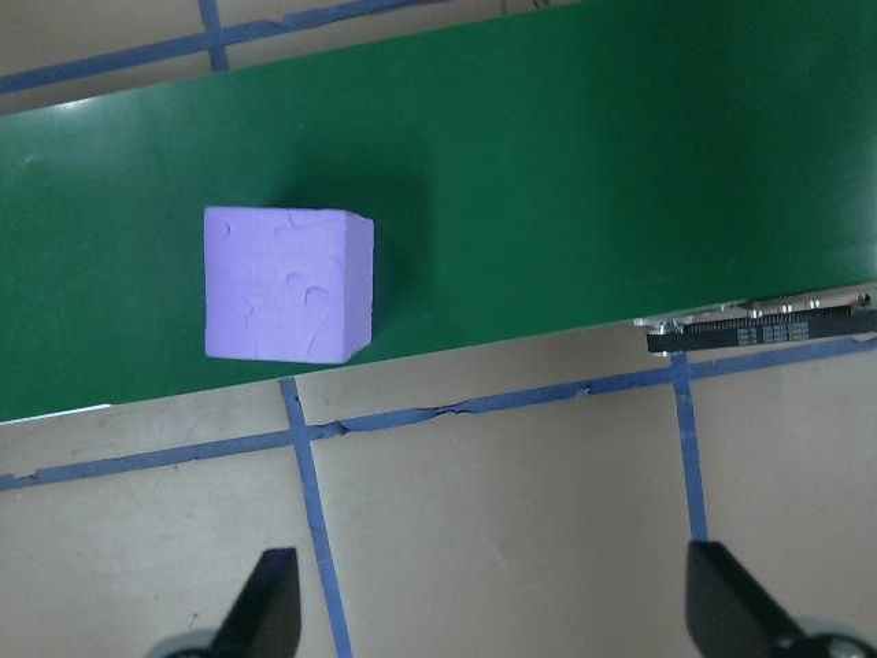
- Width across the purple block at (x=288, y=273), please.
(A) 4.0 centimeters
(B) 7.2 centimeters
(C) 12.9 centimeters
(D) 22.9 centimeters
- (B) 7.2 centimeters
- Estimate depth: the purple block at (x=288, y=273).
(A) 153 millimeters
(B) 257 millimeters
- (B) 257 millimeters
